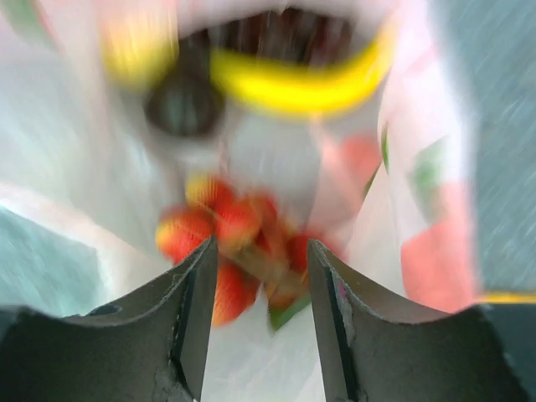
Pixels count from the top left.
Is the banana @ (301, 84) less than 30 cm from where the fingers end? Yes
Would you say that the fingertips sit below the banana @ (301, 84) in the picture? Yes
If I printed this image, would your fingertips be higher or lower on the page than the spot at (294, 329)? Higher
